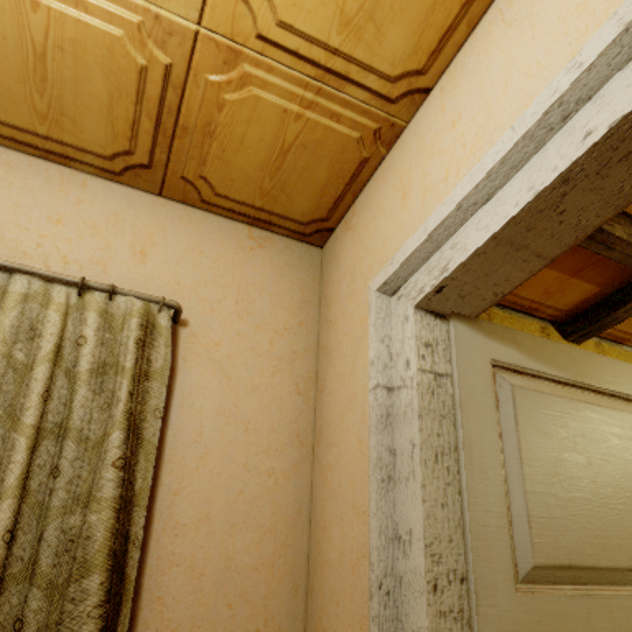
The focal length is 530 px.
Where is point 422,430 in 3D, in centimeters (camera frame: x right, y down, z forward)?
(30, 33, 144)

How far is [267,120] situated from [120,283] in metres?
0.85

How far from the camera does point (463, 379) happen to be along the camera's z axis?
154 centimetres

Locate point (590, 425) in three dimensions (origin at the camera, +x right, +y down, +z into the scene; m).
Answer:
(0.94, 0.38, 1.67)

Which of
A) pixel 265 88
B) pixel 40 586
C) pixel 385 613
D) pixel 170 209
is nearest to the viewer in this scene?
pixel 385 613

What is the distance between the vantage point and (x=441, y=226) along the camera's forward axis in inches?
59.5

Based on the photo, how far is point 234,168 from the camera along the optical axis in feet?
7.62

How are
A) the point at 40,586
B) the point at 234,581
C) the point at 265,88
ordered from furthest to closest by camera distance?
the point at 265,88
the point at 234,581
the point at 40,586

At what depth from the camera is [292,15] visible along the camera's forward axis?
1765 mm

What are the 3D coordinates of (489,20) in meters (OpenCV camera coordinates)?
(0.54, -0.89, 1.65)

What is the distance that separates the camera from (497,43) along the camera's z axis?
5.15 feet

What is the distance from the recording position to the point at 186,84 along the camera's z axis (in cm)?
201

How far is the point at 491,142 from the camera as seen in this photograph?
1468mm

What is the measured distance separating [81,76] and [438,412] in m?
1.67

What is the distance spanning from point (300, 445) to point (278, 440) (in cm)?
9

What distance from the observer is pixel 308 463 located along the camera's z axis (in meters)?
2.15

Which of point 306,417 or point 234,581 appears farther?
point 306,417

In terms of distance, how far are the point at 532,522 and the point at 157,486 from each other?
4.21 feet

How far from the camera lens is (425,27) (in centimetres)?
174

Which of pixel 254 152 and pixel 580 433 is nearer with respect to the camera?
pixel 580 433

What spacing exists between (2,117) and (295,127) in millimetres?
1074

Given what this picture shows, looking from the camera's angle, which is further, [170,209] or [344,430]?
[170,209]

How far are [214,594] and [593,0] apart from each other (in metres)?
2.04
